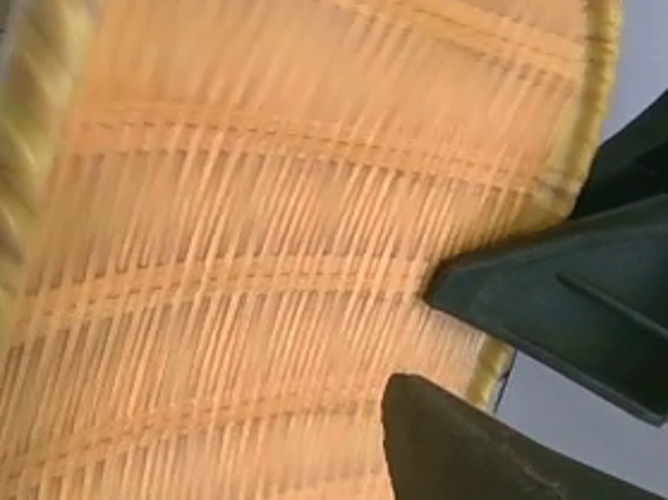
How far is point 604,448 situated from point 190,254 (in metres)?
0.68

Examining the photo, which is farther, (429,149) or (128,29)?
(429,149)

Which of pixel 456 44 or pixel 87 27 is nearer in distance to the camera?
pixel 87 27

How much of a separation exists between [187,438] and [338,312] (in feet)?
0.17

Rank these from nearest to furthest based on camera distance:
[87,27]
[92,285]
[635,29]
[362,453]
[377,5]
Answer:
1. [87,27]
2. [92,285]
3. [377,5]
4. [362,453]
5. [635,29]

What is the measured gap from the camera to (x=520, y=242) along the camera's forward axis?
0.26m

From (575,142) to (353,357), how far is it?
0.279ft

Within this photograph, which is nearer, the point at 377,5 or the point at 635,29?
the point at 377,5

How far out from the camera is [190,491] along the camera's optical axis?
0.20 m

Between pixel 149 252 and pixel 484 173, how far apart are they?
114mm

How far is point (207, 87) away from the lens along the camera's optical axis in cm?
15.9

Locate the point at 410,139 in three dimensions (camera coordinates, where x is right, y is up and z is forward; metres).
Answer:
(0.016, 0.025, 0.222)

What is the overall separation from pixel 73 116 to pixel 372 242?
0.344ft

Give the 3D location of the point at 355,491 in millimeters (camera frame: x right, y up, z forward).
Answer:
(6, -70, 275)

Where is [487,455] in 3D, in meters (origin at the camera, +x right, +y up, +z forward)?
(0.017, -0.023, 0.110)

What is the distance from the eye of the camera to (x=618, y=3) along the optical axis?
9.77 inches

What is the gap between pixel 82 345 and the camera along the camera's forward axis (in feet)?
0.51

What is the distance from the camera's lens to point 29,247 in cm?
12.5

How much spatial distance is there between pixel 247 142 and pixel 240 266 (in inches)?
1.06

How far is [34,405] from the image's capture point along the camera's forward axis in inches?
5.90

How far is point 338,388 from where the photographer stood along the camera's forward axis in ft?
0.80

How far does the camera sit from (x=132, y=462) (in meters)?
0.18

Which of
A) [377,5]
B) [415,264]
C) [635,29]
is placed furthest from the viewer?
[635,29]
